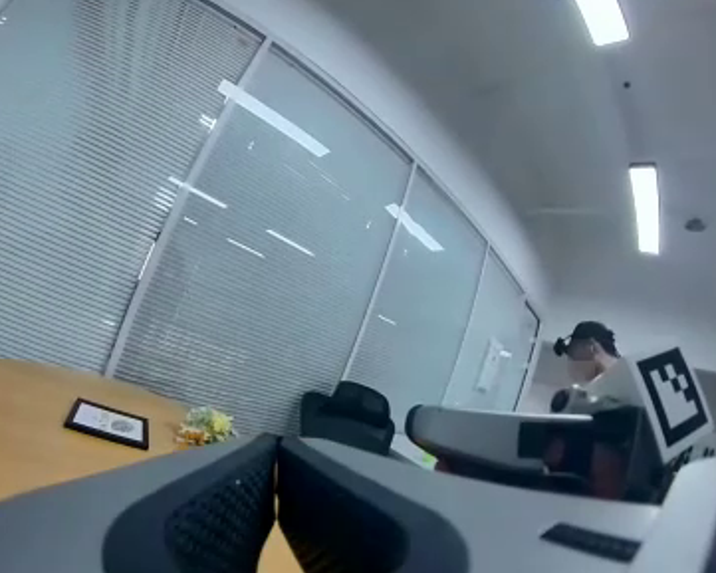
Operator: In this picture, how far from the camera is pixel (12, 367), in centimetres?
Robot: 44.2
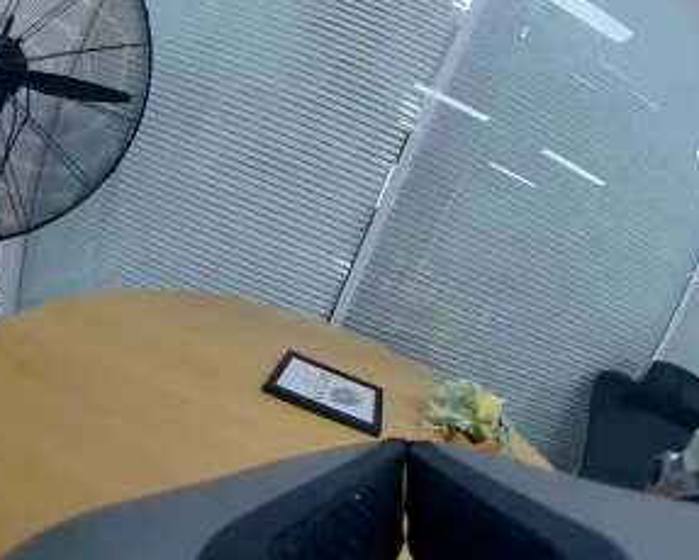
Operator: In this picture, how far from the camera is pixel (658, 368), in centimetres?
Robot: 91.0
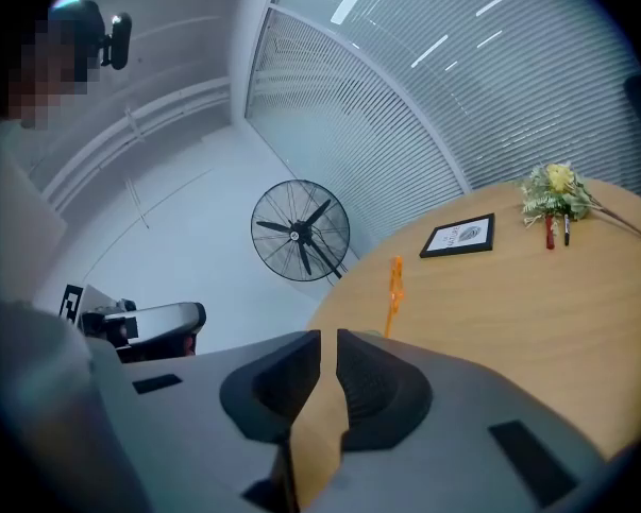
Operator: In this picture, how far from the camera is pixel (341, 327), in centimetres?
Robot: 43.1
